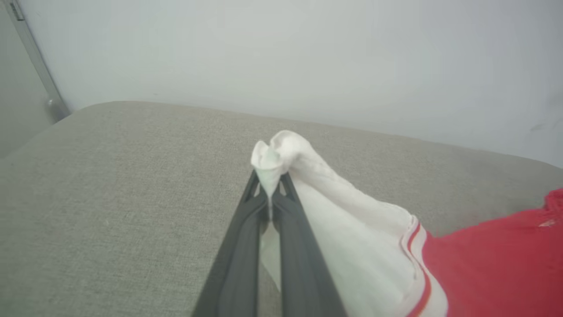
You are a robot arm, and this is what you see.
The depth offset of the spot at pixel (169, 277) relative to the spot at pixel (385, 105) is -41 centimetres.
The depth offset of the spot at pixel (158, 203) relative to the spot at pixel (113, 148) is -6 centimetres.
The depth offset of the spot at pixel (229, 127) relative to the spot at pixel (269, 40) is -12 centimetres.
